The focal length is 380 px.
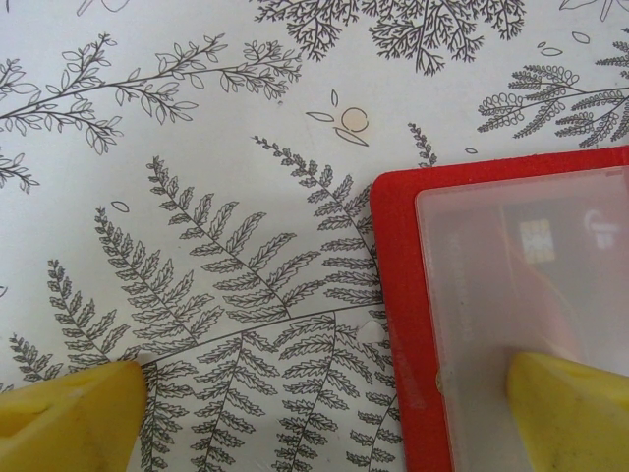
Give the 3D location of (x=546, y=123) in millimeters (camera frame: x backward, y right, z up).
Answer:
(-108, 65, 32)

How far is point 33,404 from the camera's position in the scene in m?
0.071

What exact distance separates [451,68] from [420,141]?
0.95 inches

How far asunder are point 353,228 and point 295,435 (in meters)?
0.055

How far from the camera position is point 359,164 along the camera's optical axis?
10.5 cm

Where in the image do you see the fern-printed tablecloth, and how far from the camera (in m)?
[197,147], 0.105 m

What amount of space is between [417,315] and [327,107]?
61mm

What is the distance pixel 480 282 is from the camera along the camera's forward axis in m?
0.098

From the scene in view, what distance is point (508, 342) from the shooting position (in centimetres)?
9.7

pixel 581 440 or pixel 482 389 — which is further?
pixel 482 389

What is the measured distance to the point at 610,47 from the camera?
11.2cm

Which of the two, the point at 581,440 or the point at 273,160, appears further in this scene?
the point at 273,160

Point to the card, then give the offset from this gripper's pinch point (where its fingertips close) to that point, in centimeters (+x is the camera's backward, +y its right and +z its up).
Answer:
(550, 246), offset (-0.7, 6.0, 3.2)

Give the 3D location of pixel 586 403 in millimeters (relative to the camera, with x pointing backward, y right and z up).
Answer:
(-67, 48, -30)

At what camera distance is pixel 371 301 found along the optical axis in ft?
0.331

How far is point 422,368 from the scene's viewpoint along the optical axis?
3.76 inches

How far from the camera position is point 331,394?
98mm

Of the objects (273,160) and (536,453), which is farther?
(273,160)

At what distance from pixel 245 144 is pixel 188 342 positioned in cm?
5.5
